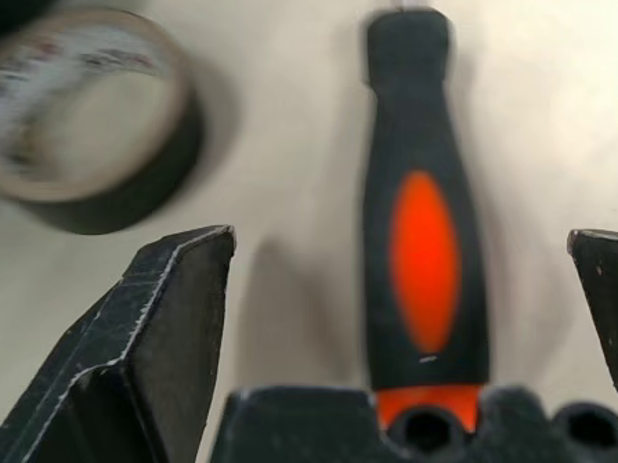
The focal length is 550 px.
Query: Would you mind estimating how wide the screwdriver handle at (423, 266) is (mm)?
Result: Roughly 20 millimetres
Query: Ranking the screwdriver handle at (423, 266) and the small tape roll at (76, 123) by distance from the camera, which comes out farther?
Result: The small tape roll
